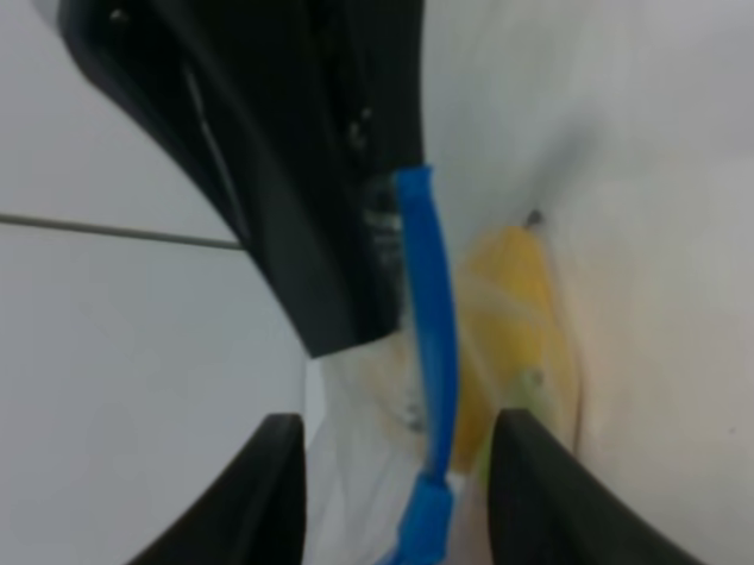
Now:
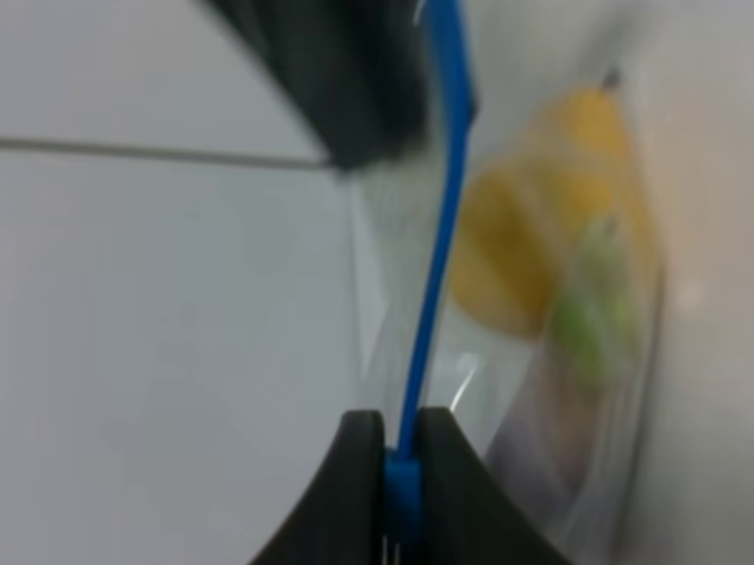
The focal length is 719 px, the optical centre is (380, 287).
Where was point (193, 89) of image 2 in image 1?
[158, 190]
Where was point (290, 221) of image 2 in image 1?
[243, 324]
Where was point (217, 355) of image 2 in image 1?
[154, 459]
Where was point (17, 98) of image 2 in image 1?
out of view
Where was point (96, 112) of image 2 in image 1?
[58, 207]
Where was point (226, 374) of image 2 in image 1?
[162, 480]
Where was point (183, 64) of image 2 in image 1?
[151, 165]
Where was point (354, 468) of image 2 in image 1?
on the gripper
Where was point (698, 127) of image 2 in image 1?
[631, 320]
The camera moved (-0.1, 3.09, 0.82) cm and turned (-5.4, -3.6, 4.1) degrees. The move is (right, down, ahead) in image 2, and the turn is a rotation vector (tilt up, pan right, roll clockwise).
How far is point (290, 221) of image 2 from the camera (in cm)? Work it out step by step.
Match in image 1: (243, 324)
Lens distortion: small
Without the rotation = (243, 324) rotated by (5.4, 3.6, -4.1) degrees = (290, 264)
Disparity in y = 264 − 221 = 43 px
Pixels from centre = 264 − 287 = -23 px
Depth = (focal length × move down − pixels from centre × move ahead) / disparity = (719 × 3.09 − (-23) × 0.82) / 43 = (2221.71 − (-18.86)) / 43 = 2240.57 / 43 = 52.1 cm
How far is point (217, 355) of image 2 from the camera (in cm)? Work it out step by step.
Match in image 1: (154, 459)
Lens distortion: small
Without the rotation = (154, 459) rotated by (5.4, 3.6, -4.1) degrees = (216, 400)
Disparity in y = 400 − 355 = 45 px
Pixels from centre = 400 − 287 = 113 px
Depth = (focal length × move down − pixels from centre × move ahead) / disparity = (719 × 3.09 − 113 × 0.82) / 45 = (2221.71 − 92.66) / 45 = 2129.05 / 45 = 47.3 cm
